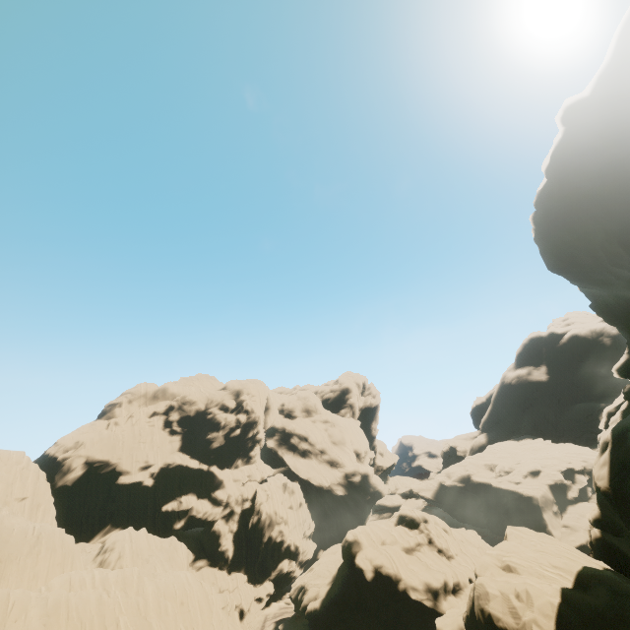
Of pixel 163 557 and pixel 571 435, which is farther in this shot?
pixel 571 435

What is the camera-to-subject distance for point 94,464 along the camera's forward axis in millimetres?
50500

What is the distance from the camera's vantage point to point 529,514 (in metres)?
52.9

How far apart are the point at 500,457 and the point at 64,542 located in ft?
250

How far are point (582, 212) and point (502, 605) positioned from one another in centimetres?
3125

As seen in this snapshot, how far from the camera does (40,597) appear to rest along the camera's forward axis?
22891 millimetres

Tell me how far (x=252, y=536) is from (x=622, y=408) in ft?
177

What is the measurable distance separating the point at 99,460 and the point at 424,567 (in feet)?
163

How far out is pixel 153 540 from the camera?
45406 millimetres

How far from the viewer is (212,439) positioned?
5975 centimetres

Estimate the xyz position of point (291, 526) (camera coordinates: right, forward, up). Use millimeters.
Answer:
(-4367, 59469, -39863)

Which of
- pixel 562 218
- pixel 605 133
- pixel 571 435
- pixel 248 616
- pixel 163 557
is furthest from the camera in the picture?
pixel 571 435

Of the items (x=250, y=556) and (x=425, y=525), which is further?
(x=250, y=556)

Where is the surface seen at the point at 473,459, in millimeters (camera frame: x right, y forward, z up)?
(35801, 70938, -32476)

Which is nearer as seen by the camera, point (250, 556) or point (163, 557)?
point (163, 557)

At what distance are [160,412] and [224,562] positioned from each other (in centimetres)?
3013

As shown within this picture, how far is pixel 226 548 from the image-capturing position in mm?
48562

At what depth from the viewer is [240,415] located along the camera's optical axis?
63.8 metres

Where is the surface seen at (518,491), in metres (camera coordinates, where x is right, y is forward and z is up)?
(36.22, 56.12, -31.48)

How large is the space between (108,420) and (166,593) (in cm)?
3969

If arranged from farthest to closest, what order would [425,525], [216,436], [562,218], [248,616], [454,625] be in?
1. [216,436]
2. [248,616]
3. [425,525]
4. [562,218]
5. [454,625]

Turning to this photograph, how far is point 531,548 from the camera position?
75.3 ft

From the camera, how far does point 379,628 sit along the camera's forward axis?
32531mm
